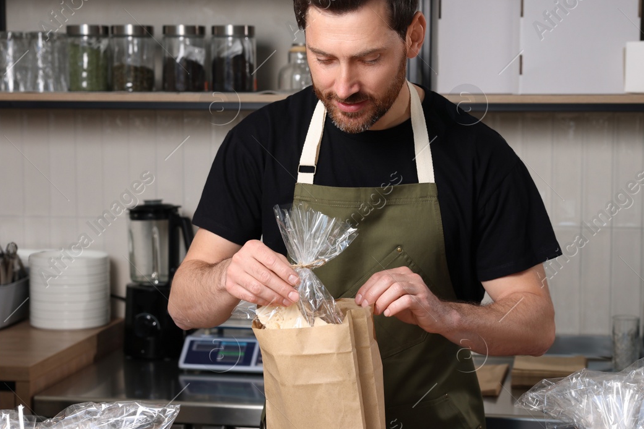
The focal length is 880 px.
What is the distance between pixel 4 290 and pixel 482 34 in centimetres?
167

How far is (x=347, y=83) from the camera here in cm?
138

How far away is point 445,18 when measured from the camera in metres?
2.53

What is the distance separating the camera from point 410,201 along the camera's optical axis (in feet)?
5.27

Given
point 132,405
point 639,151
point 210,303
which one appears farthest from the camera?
point 639,151

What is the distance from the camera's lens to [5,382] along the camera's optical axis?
240 cm

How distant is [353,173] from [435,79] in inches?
39.3

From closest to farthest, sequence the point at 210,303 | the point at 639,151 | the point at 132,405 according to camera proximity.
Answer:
the point at 132,405 → the point at 210,303 → the point at 639,151

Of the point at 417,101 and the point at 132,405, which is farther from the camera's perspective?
the point at 417,101

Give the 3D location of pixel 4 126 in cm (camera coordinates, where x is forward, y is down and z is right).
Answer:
(299, -30, -107)

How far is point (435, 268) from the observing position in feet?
5.29

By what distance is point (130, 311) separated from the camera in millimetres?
2712

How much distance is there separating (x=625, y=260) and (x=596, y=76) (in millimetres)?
643

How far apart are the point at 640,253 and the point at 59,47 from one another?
1.91 metres

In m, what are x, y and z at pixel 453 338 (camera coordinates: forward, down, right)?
(1.35, 0.19, 0.20)

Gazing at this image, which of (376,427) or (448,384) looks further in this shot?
(448,384)

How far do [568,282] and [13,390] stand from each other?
5.58ft

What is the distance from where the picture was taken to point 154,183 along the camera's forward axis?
294 cm

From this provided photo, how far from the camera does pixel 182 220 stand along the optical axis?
9.14 feet

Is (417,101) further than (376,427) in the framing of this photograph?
Yes

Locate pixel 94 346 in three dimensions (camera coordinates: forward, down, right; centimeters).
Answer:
(273, 41, -70)

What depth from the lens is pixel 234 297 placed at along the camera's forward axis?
1.33m

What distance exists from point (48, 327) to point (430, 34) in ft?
4.90
